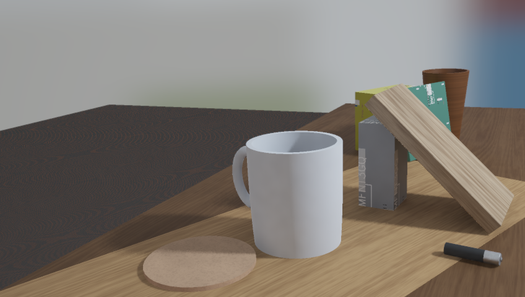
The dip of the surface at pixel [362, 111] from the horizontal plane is 90°.
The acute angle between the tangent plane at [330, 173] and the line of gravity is 0°.
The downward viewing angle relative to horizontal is 14°.
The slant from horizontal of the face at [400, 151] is 90°.
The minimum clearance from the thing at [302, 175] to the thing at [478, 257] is 3.5 inches.
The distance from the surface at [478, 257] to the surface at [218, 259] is 8.5 inches.
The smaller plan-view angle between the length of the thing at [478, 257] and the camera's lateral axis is 35°.
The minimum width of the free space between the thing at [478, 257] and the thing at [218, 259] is 6.3 inches.
